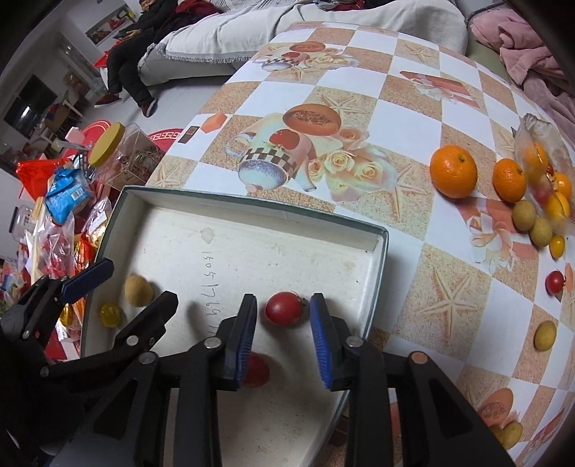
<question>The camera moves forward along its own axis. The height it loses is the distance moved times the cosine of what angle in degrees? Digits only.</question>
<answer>22</answer>
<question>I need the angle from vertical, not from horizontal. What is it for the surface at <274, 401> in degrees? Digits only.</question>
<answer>88</answer>
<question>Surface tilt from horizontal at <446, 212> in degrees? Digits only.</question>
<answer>0</answer>
